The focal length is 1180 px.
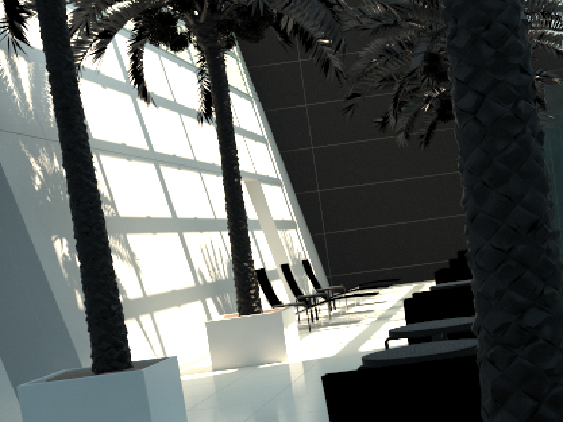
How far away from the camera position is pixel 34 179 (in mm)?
14806

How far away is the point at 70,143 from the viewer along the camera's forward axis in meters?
9.82

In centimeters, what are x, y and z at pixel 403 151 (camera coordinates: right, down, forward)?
(348, -169, 3397)

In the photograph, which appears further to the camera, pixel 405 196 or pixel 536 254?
pixel 405 196

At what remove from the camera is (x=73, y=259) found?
49.1 feet

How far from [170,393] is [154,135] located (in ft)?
39.3

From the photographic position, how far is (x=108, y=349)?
971 centimetres

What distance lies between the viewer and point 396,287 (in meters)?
32.3

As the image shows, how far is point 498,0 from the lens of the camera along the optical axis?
3573mm

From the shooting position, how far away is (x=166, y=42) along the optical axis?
1545 centimetres

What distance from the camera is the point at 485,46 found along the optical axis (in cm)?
357

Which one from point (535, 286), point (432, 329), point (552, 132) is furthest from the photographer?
point (552, 132)

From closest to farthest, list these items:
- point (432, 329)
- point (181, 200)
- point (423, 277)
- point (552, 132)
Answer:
point (432, 329) < point (552, 132) < point (181, 200) < point (423, 277)

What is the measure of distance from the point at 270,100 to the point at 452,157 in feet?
17.9

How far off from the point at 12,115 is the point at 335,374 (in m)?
10.9

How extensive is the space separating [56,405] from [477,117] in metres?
6.38

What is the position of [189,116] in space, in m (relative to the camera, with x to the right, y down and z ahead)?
(-1.80, -1.86, 24.71)

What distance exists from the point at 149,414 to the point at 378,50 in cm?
1425

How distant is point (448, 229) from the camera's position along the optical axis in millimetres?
33719

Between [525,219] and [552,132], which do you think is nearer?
[525,219]

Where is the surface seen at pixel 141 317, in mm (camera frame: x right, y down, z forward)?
(-1917, 1488, 16589)

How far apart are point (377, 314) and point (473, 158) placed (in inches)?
726

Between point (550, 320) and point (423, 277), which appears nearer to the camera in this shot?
point (550, 320)
